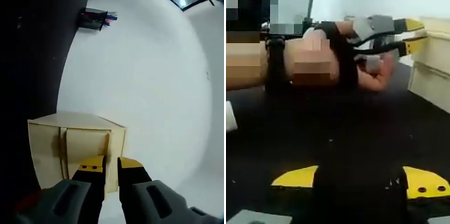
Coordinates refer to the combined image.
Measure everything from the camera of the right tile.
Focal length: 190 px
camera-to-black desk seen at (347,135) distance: 19.6 centimeters
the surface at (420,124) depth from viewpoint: 22.9 centimeters
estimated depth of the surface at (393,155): 16.8 centimeters
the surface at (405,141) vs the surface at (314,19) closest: the surface at (405,141)
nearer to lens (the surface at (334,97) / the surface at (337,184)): the surface at (337,184)
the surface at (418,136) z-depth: 20.2 centimeters
